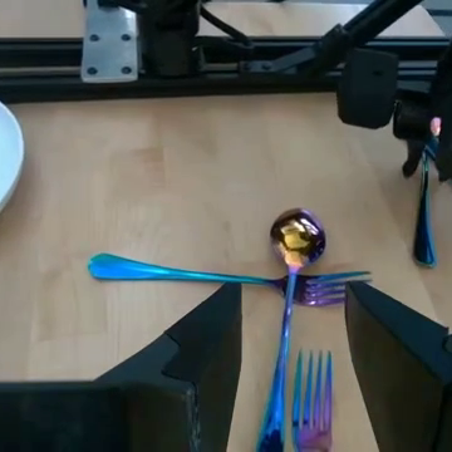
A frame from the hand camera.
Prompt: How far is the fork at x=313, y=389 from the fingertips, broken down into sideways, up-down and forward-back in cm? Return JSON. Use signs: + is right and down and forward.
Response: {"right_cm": 2.1, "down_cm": 13.1, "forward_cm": 11.4}

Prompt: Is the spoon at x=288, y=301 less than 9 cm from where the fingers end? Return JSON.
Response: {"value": false}

